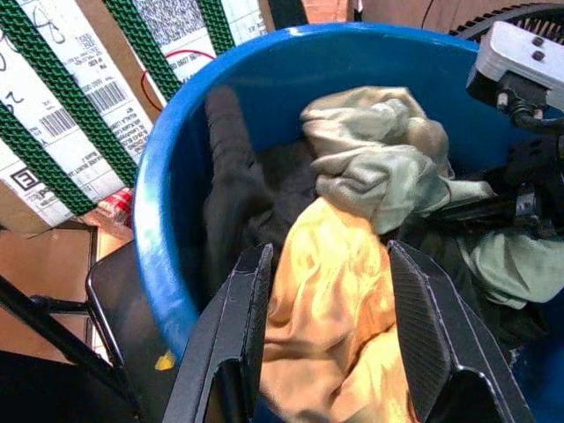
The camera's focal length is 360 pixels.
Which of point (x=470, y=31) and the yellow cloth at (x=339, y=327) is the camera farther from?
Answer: Point (x=470, y=31).
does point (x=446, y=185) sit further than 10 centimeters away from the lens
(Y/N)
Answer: Y.
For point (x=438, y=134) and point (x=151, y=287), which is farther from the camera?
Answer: Point (x=438, y=134).
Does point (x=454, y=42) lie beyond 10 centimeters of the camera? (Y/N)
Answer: Y.
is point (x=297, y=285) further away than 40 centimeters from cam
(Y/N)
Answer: N.
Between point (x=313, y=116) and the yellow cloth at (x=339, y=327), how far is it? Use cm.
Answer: About 15.0 centimeters.
